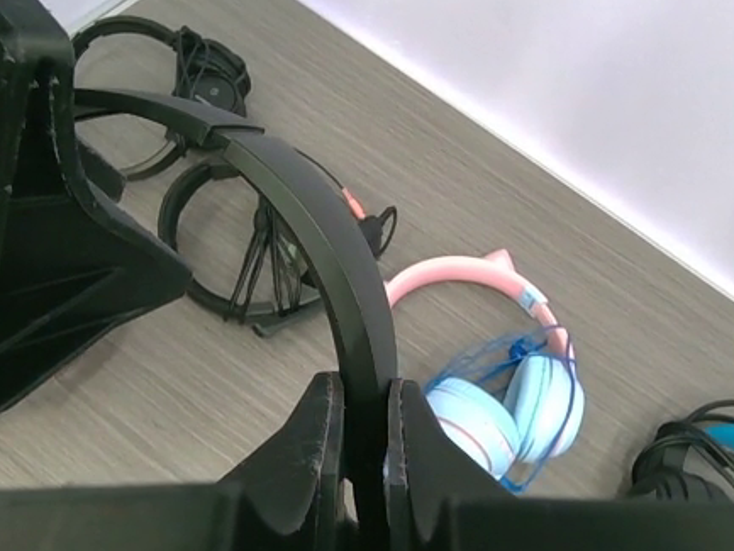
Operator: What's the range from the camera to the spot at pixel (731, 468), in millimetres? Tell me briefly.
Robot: It's 542 millimetres away.
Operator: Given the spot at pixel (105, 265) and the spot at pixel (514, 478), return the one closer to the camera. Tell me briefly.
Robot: The spot at pixel (105, 265) is closer to the camera.
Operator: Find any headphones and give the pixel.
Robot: (346, 244)
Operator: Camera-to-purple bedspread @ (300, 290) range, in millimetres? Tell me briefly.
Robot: I can't see the purple bedspread here.
